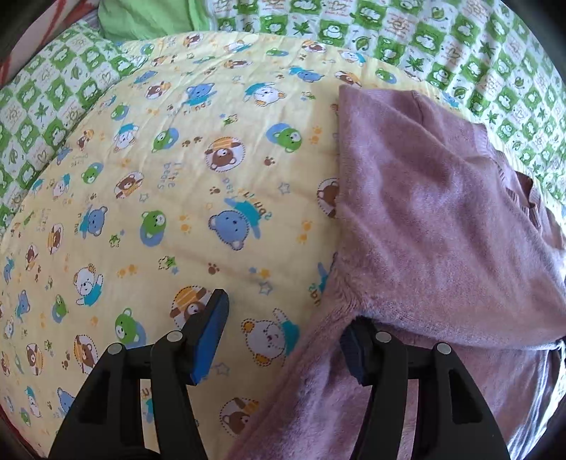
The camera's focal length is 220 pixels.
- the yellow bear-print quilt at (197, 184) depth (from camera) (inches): 6
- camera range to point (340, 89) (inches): 6
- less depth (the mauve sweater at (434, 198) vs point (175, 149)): mauve sweater at (434, 198)
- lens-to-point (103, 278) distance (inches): 5
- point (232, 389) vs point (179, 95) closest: point (232, 389)
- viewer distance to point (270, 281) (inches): 5
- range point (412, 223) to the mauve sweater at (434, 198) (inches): 1
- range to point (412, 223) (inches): 4
